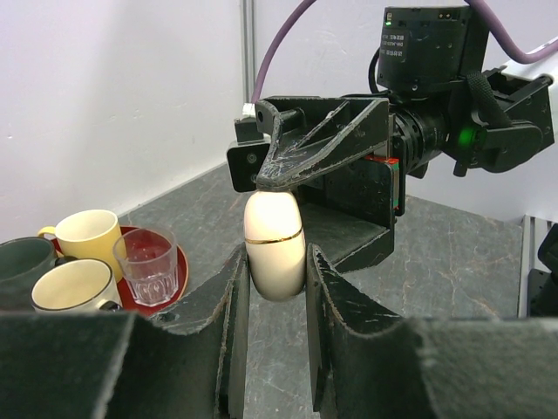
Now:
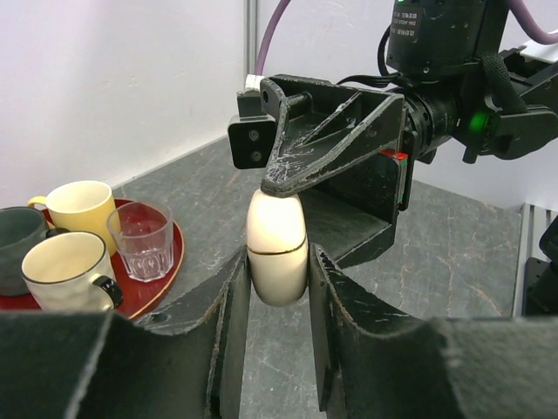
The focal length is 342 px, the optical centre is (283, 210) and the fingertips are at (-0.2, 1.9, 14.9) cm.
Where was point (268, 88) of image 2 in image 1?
[263, 107]
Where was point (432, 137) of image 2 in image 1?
[422, 150]
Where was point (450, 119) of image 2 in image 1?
[439, 134]
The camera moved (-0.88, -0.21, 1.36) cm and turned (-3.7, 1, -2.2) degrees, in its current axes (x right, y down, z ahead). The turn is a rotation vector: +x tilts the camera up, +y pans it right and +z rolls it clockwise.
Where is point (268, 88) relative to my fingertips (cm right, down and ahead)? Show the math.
Match in image 1: (263, 107)
Lens distortion: small
With the camera's turn undone = (263, 107) rotated by (3.7, -1, 2.2) degrees = (261, 81)
Disparity in x = 261 - 268 = -7 px, too small to triangulate
Depth ~ 21.2 cm
Right of the camera = (x - centre x) * depth / focal length = (268 - 283) * 21.2 / 342 = -0.9 cm
Down from the camera = (y - centre y) * depth / focal length = (88 - 210) * 21.2 / 342 = -7.6 cm
Offset = (right, down, depth) - fingertips = (-0.9, -7.6, 21.2) - (-0.2, 1.9, 14.9) = (-0.7, -9.5, 6.3) cm
Is that point where the fingertips would close? no
